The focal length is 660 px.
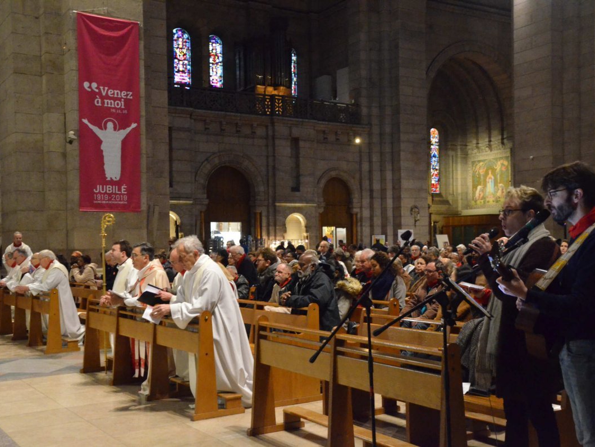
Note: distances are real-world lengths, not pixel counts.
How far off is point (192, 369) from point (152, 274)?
1950 millimetres

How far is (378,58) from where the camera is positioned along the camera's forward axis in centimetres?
2508

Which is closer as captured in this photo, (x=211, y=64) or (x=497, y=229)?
(x=497, y=229)

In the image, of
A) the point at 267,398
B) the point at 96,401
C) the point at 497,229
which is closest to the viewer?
the point at 497,229

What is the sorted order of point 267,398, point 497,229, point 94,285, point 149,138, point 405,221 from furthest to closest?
point 405,221
point 149,138
point 94,285
point 267,398
point 497,229

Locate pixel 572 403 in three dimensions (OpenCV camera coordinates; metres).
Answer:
(1.33, 0.87, 3.16)

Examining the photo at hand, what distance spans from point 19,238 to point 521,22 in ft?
40.5

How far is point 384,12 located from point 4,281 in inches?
706

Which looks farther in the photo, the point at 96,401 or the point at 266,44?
the point at 266,44

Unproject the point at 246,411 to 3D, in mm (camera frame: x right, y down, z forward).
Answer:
(-490, 1797, 6281)

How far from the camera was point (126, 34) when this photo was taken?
1223 centimetres

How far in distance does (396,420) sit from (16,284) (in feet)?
26.4

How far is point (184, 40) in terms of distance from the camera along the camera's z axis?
1017 inches

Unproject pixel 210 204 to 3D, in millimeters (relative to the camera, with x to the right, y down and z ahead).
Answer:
(-3093, -681, 23467)

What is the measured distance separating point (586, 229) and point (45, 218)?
11923mm

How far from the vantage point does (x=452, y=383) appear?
3719 millimetres

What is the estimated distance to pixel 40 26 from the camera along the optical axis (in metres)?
13.0

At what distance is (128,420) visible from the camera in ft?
19.7

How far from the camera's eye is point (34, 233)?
13269 millimetres

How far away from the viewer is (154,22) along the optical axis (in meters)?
17.0

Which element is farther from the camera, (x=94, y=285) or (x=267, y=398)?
(x=94, y=285)

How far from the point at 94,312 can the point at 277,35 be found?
59.7 ft

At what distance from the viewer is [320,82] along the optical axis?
27505 millimetres
